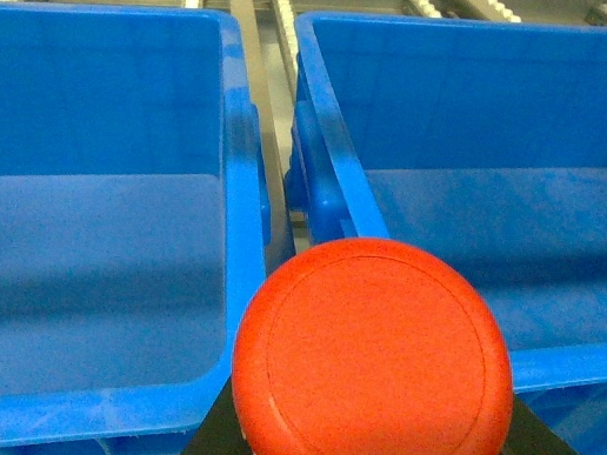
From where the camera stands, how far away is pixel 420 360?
62 millimetres

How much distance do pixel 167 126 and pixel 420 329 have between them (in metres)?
0.39

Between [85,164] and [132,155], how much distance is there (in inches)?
1.74

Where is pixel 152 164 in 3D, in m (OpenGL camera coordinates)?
(-0.139, 0.058, -0.443)

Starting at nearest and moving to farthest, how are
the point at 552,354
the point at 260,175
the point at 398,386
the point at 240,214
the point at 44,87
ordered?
1. the point at 398,386
2. the point at 552,354
3. the point at 240,214
4. the point at 260,175
5. the point at 44,87

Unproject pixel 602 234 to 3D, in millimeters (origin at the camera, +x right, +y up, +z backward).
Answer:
(299, -7, -471)

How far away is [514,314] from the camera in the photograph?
15.51 inches

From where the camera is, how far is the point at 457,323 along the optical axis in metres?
0.06

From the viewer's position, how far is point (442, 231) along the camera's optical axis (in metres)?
0.45

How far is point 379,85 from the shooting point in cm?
42.0

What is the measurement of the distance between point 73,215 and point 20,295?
3.24 inches

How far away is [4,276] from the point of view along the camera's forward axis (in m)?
0.37

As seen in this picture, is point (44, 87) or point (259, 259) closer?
point (259, 259)

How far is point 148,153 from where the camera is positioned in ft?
1.42

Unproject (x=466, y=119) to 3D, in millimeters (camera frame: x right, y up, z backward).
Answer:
(160, 106, -465)

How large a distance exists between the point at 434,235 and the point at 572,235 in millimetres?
143

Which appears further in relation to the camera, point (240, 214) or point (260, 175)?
point (260, 175)

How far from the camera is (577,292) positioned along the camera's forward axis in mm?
417

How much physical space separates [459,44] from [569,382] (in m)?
0.32

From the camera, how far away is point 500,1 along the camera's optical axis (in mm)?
1044

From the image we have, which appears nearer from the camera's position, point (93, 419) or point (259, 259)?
point (93, 419)

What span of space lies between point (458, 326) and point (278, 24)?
0.88 metres

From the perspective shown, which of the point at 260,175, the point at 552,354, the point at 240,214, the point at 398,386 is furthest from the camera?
the point at 260,175
